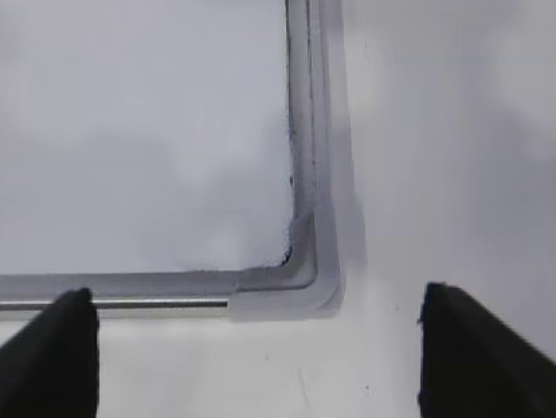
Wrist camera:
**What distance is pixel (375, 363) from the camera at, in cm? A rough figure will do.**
Estimated at 28 cm.

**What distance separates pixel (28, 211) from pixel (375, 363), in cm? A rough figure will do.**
It's about 17 cm.

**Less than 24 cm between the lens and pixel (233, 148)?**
No.

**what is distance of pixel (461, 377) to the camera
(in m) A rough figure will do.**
Approximately 0.10 m.

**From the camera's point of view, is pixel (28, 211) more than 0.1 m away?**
Yes.

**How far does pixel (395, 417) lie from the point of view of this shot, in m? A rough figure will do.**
Approximately 0.27 m.

